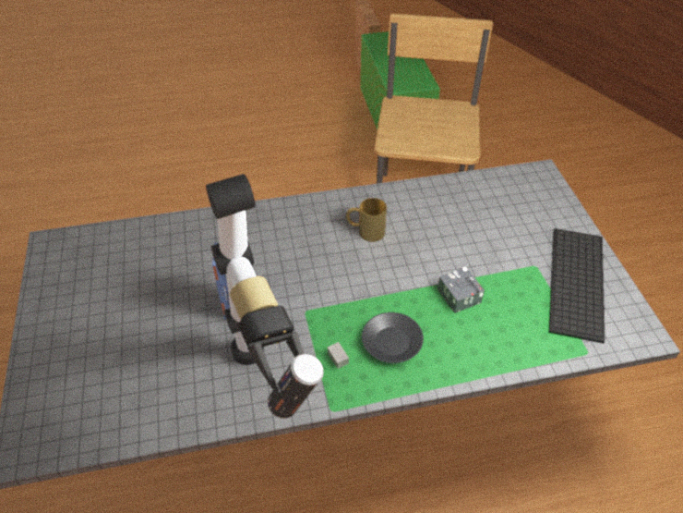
Operator: How do the block at (338, 355) and the surface at (594, 433) compare, which is closer to the camera?
(1) the block at (338, 355)
(2) the surface at (594, 433)
Robot: (1) the block at (338, 355)
Operator: Which lies at the greater depth: the plate at (392, 337) or the can at (295, 385)?
(1) the plate
(2) the can
Robot: (1) the plate
Operator: What distance separates the mug at (370, 224) from the camera?
(1) 1.69 metres
(2) 3.66 metres
Robot: (1) 1.69 metres
